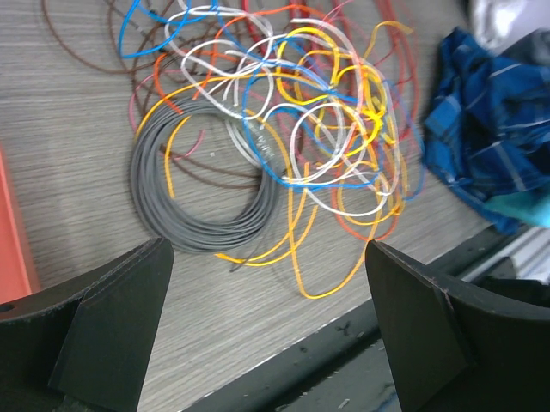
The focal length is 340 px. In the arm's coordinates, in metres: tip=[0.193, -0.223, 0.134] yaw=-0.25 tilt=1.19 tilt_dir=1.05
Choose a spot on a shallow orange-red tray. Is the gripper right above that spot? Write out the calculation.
Shallow orange-red tray: at (18, 274)
Spot straight below the gripper: (179, 264)
Offset right in the image ≈ -0.094 m
Offset up in the image ≈ -0.008 m
Image right, in the arm's axes = (cos(yaw), sin(yaw)) = (cos(-0.25), sin(-0.25)) = (0.969, -0.247)
Image up, in the arm's axes = (-sin(yaw), cos(yaw)) = (0.247, 0.969)
Move = offset right · image right + offset up · image up = -0.094 · (0.969, -0.247) + (-0.008) · (0.247, 0.969) = (-0.093, 0.015) m
Goal = tip + move = (0.193, -0.223) + (-0.093, 0.015) = (0.100, -0.208) m
Length of the move = √((-0.093)² + 0.015²) = 0.094 m
Lined up (within 0.02 m)? 0.094 ≥ 0.02, so no
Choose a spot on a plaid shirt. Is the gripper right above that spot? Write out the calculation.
Plaid shirt: at (487, 122)
Spot straight below the gripper: (179, 264)
Offset right in the image ≈ 0.368 m
Offset up in the image ≈ 0.189 m
Image right, in the arm's axes = (cos(yaw), sin(yaw)) = (cos(-0.25), sin(-0.25)) = (0.969, -0.247)
Image up, in the arm's axes = (-sin(yaw), cos(yaw)) = (0.247, 0.969)
Move = offset right · image right + offset up · image up = 0.368 · (0.969, -0.247) + 0.189 · (0.247, 0.969) = (0.403, 0.092) m
Goal = tip + move = (0.193, -0.223) + (0.403, 0.092) = (0.596, -0.131) m
Length of the move = √(0.403² + 0.092²) = 0.413 m
Lined up (within 0.02 m)? 0.413 ≥ 0.02, so no
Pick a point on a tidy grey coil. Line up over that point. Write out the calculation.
Tidy grey coil: at (193, 235)
Spot straight below the gripper: (179, 264)
Offset right in the image ≈ 0.006 m
Offset up in the image ≈ 0.020 m
Image right, in the arm's axes = (cos(yaw), sin(yaw)) = (cos(-0.25), sin(-0.25)) = (0.969, -0.247)
Image up, in the arm's axes = (-sin(yaw), cos(yaw)) = (0.247, 0.969)
Move = offset right · image right + offset up · image up = 0.006 · (0.969, -0.247) + 0.020 · (0.247, 0.969) = (0.011, 0.018) m
Goal = tip + move = (0.193, -0.223) + (0.011, 0.018) = (0.204, -0.205) m
Length of the move = √(0.011² + 0.018²) = 0.021 m
Lined up before the move (within 0.02 m)? 0.021 ≥ 0.02, so no
